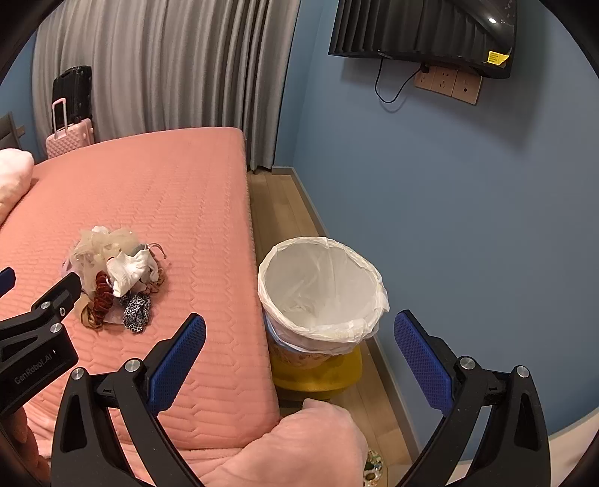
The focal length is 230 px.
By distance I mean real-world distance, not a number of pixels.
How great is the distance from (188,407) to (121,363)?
137 mm

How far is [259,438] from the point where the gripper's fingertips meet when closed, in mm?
263

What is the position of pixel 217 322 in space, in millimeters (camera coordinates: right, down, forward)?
(-131, 116, 351)

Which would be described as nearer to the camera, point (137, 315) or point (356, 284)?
point (137, 315)

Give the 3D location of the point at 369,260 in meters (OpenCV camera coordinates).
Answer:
(0.265, 0.032, 0.830)

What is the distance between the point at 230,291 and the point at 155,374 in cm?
34.6

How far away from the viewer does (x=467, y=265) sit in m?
0.422

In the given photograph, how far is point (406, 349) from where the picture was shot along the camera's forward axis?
0.096 m

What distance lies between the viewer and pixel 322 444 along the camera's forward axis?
23.2 cm

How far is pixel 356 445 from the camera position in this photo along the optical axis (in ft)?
0.779

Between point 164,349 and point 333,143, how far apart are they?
114.9 centimetres

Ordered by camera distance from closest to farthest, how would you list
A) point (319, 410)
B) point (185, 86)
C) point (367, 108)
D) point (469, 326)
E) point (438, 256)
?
1. point (319, 410)
2. point (469, 326)
3. point (438, 256)
4. point (367, 108)
5. point (185, 86)

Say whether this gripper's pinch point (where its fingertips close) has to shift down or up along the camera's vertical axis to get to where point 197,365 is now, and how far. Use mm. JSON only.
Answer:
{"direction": "down", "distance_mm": 132}

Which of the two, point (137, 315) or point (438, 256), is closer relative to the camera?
point (137, 315)

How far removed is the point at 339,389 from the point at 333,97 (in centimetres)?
122.6

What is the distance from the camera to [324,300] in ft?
1.838

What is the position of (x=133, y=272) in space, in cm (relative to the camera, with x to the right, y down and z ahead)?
(-27.4, 3.5, 31.6)

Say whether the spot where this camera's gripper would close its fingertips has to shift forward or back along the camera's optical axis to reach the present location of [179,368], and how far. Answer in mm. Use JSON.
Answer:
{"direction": "back", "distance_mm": 50}

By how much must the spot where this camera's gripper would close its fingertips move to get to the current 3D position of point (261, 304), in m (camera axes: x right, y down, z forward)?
(-0.068, 0.060, 0.285)

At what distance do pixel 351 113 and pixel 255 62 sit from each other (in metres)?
0.918

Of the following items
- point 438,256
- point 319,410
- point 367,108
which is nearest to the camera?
point 319,410

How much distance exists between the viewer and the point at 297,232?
1.314m

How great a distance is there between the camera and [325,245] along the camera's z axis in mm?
523

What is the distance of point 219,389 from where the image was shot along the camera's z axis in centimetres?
27.6

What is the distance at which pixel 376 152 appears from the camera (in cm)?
73.1

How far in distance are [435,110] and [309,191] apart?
1.046m

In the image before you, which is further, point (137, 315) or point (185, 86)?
point (185, 86)
